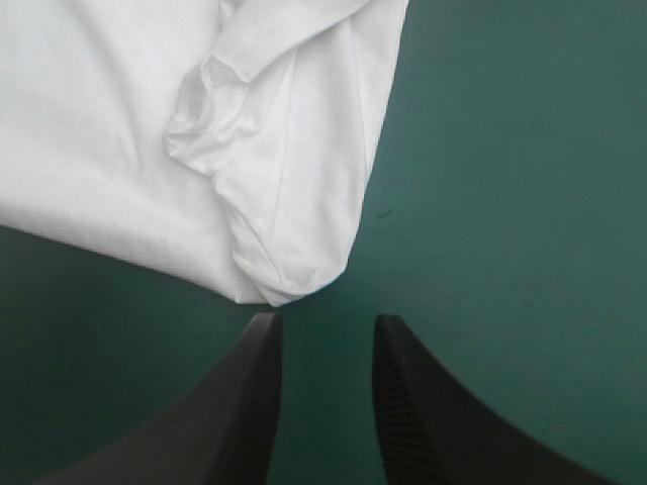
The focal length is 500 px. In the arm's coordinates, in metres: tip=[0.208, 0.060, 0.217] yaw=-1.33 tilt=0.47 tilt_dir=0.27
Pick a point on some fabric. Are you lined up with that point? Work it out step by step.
Fabric: pixel (235, 196)
Going straight down, the gripper lands at: (326, 309)
Offset right in the image ~ -0.048 m
Offset up in the image ~ 0.056 m
Image right, in the arm's axes = (cos(yaw), sin(yaw)) = (cos(-1.33), sin(-1.33)) = (0.238, -0.971)
Image up, in the arm's axes = (-sin(yaw), cos(yaw)) = (0.971, 0.238)
Move = offset right * image right + offset up * image up = -0.048 * (0.238, -0.971) + 0.056 * (0.971, 0.238) = (0.043, 0.060) m
New position = tip + move = (0.208, 0.060) + (0.043, 0.060) = (0.251, 0.120) m
Length of the move = sqrt(0.043**2 + 0.060**2) = 0.074 m
Lined up (within 0.02 m)? 0.074 >= 0.02, so no
